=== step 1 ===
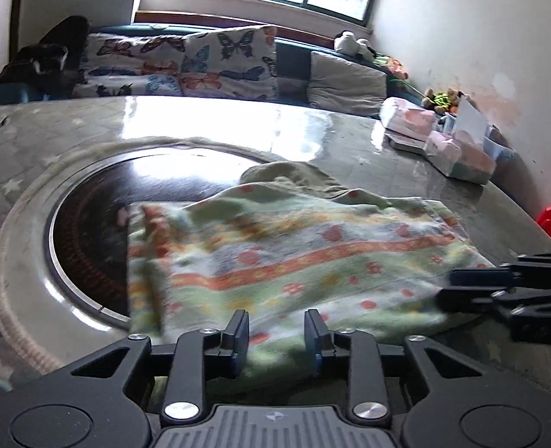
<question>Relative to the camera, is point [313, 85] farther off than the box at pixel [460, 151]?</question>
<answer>Yes.</answer>
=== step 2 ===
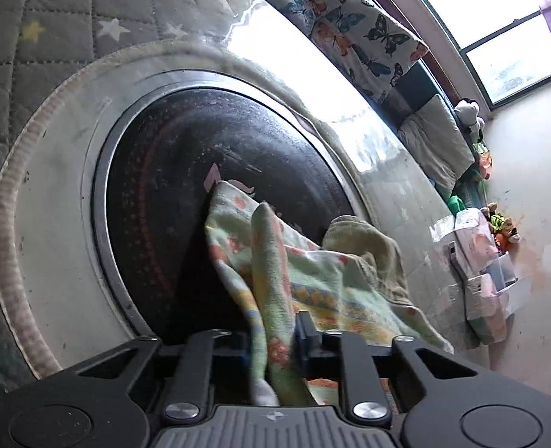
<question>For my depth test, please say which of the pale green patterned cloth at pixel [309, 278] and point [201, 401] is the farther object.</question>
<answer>The pale green patterned cloth at pixel [309, 278].</answer>
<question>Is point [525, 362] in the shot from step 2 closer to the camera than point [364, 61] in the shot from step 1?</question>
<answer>Yes.</answer>
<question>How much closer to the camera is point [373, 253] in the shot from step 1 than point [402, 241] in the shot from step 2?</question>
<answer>135 mm.</answer>
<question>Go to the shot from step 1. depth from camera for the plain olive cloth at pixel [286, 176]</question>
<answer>About 312 mm.</answer>
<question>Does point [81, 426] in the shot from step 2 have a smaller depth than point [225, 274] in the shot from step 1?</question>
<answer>Yes.</answer>
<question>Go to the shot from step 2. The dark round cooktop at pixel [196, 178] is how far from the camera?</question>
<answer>About 191 mm.</answer>
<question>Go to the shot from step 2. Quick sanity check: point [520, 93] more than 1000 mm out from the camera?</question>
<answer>Yes.</answer>
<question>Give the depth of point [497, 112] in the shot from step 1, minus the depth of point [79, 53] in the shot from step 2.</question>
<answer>1466 mm.</answer>
